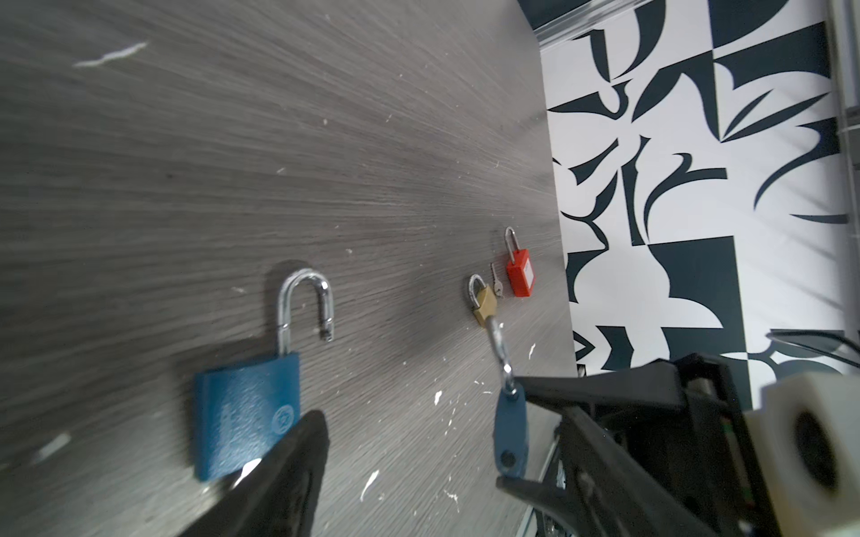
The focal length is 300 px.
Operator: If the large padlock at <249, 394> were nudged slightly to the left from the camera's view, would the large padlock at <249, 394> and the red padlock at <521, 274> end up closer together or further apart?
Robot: Further apart
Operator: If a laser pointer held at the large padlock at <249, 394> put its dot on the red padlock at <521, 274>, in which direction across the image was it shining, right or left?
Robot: Right
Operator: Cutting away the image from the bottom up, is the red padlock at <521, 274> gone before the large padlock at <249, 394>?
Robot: No
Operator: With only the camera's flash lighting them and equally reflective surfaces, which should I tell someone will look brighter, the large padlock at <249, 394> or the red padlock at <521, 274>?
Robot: The large padlock
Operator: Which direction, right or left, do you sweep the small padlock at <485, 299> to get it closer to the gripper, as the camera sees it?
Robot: Left
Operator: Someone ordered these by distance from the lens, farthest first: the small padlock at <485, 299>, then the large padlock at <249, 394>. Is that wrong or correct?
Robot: Correct
